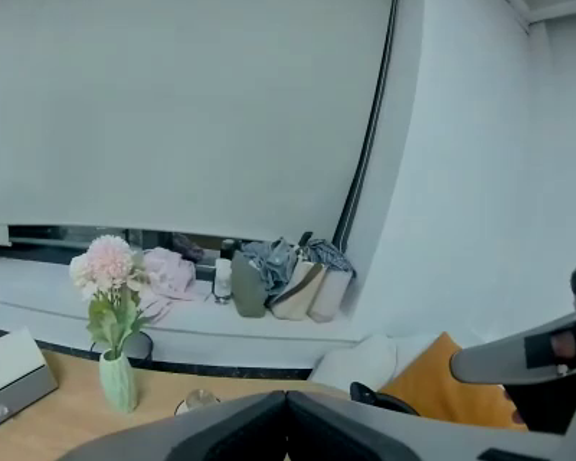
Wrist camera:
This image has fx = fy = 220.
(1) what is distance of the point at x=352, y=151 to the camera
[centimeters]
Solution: 95.8
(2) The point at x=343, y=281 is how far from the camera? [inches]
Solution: 30.9
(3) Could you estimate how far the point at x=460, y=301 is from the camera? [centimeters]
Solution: 96.2
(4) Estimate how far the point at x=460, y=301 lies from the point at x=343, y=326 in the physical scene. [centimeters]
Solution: 73.0
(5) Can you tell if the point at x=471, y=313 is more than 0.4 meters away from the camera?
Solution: Yes.
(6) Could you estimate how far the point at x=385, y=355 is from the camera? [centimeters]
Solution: 74.8
